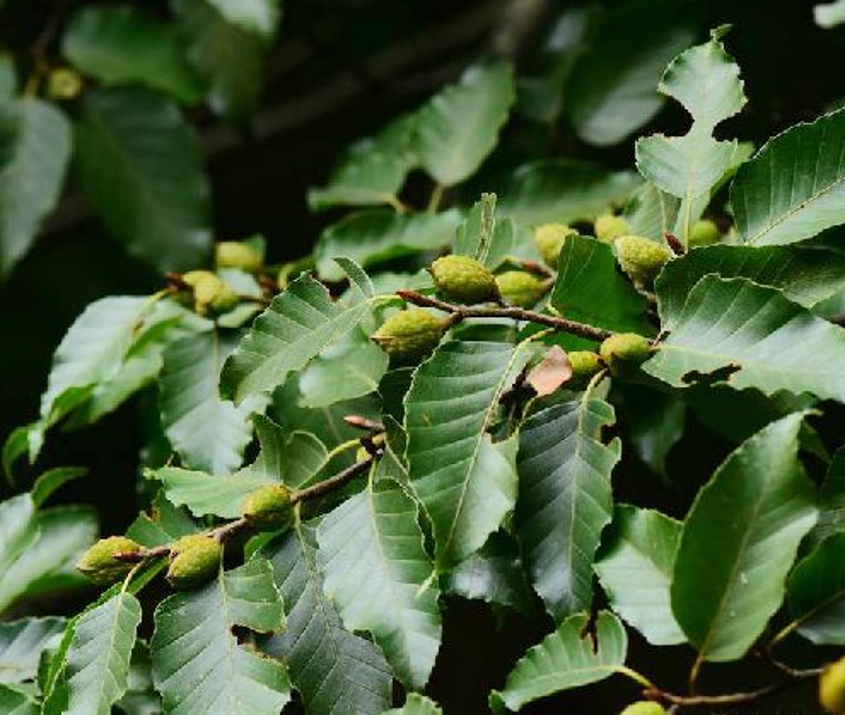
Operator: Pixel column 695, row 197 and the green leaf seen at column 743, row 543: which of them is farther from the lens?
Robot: My answer is pixel column 695, row 197.
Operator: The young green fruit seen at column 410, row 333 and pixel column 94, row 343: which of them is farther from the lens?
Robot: My answer is pixel column 94, row 343.
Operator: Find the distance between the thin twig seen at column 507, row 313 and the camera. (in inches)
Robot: Approximately 18.1 inches.
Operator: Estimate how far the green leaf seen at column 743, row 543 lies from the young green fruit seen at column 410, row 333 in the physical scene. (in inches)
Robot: It's about 4.3 inches.
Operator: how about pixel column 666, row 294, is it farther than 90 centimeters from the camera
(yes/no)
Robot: No
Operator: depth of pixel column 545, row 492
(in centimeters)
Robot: 45.0 centimeters, roughly.
